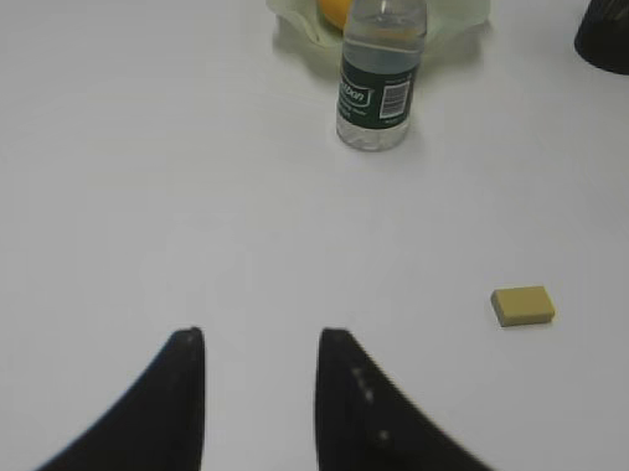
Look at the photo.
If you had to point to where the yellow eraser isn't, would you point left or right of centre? Left.
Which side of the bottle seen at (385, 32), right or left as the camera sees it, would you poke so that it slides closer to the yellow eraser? Left.
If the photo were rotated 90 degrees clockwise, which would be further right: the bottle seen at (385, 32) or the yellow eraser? The bottle.
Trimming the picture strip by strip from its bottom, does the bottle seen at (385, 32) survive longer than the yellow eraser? Yes.
